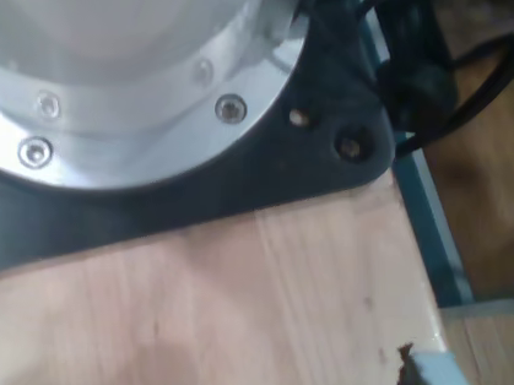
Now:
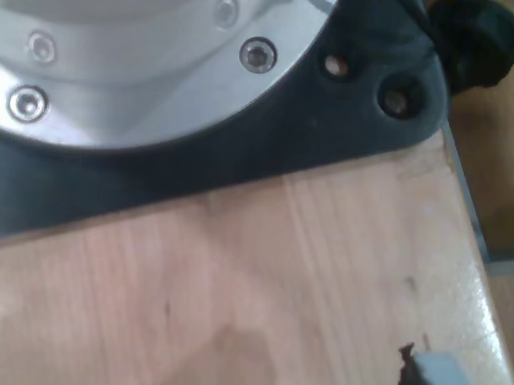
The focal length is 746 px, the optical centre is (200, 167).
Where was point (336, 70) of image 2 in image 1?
[299, 121]
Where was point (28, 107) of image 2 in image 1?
[36, 155]
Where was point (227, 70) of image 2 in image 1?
[204, 122]
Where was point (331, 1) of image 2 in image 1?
[292, 64]
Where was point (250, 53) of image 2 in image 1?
[224, 108]
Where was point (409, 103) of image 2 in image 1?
[361, 148]
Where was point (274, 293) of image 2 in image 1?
[248, 314]
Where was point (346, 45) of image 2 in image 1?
[307, 100]
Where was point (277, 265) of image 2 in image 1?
[251, 289]
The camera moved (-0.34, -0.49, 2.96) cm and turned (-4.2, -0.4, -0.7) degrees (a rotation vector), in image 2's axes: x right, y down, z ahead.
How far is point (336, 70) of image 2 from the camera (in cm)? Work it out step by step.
In image 1: (299, 121)
Lens distortion: small
With the camera's turn undone = (299, 121) rotated by (4.2, 0.4, 0.7) degrees = (306, 67)
Parallax in x = 306 − 336 = -30 px
Pixels from centre = 306 − 200 = 106 px
Depth = (focal length × move right − pixels from centre × move ahead) ÷ parallax = (746 × (-0.34) − 106 × 2.96) ÷ (-30) = (-253.64 − 313.76) ÷ (-30) = -567.4 ÷ (-30) = 18.9 cm
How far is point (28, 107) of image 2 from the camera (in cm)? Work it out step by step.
In image 1: (36, 155)
Lens distortion: small
With the camera's turn undone = (36, 155) rotated by (4.2, 0.4, 0.7) degrees = (41, 98)
Parallax in x = 41 − 28 = 13 px
Pixels from centre = 41 − 200 = -159 px
Depth = (focal length × move right − pixels from centre × move ahead) ÷ parallax = (746 × (-0.34) − (-159) × 2.96) ÷ 13 = (-253.64 − (-470.64)) ÷ 13 = 217 ÷ 13 = 16.7 cm
